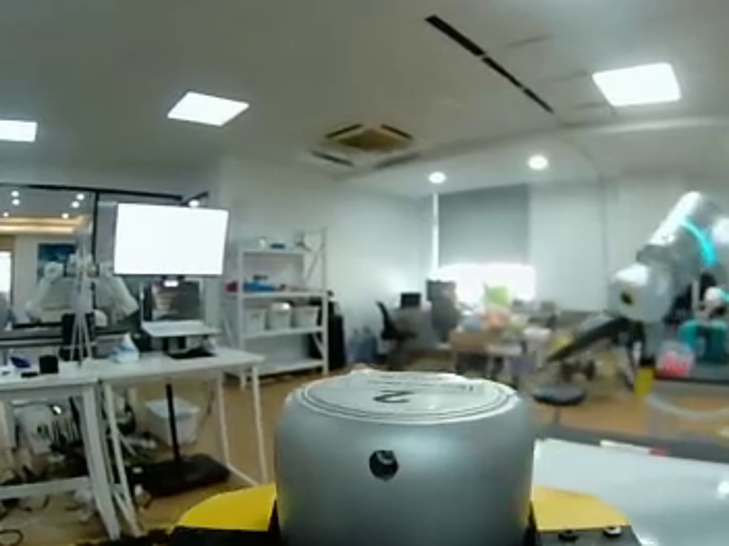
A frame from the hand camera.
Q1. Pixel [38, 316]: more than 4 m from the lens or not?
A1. No.

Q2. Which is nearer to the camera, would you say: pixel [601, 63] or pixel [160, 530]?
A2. pixel [160, 530]

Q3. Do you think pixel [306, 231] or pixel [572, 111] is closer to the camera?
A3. pixel [572, 111]

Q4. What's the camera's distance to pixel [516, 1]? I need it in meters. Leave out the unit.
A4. 2.02

